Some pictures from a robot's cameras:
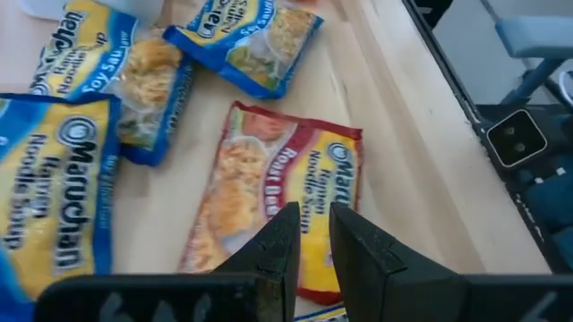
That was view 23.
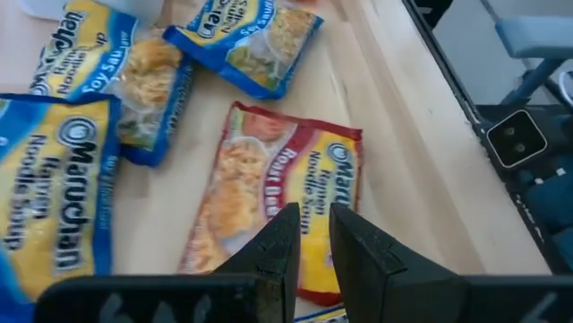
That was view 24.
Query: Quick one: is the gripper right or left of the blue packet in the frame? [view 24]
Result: right
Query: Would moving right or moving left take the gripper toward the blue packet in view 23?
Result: left
